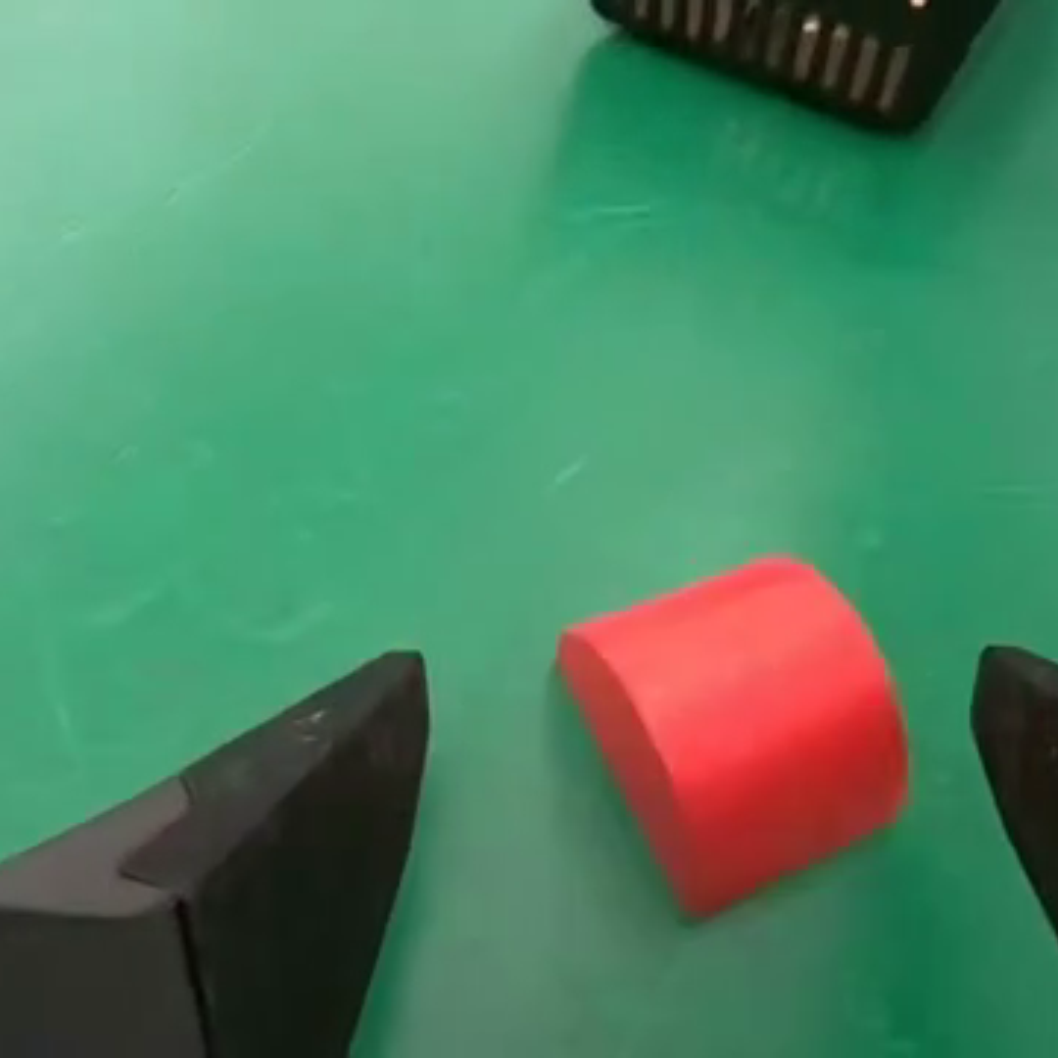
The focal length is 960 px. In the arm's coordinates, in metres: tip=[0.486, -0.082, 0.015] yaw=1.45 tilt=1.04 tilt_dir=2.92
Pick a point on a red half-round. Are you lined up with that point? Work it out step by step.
Red half-round: at (739, 724)
Where the gripper would land if lowered vertically: (698, 704)
Offset right in the picture: about 0.004 m
Offset up in the picture: about -0.006 m
Picture right, in the arm's axes = (cos(yaw), sin(yaw)) = (cos(1.45), sin(1.45)) = (0.121, 0.993)
Picture up, in the arm's axes = (-sin(yaw), cos(yaw)) = (-0.993, 0.121)
Move = offset right * picture right + offset up * picture up = 0.004 * (0.121, 0.993) + (-0.006) * (-0.993, 0.121) = (0.006, 0.003) m
Target = tip + move = (0.486, -0.082) + (0.006, 0.003) = (0.492, -0.079) m
Length of the move = sqrt(0.006^2 + 0.003^2) = 0.007 m
Lined up (within 0.02 m)? 0.007 < 0.02, so yes
